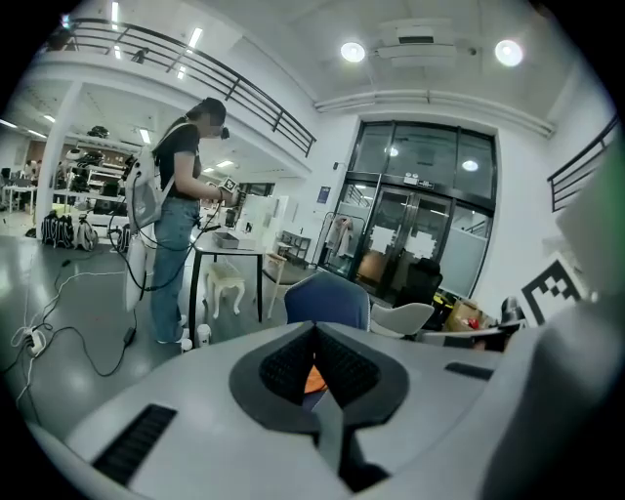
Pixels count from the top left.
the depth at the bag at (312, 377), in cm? 45 cm
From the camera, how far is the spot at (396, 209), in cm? 289 cm
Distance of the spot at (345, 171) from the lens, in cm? 350 cm
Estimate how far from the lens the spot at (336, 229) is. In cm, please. 327 cm
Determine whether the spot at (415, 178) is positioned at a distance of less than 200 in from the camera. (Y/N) Y
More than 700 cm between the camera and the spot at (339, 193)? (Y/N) N
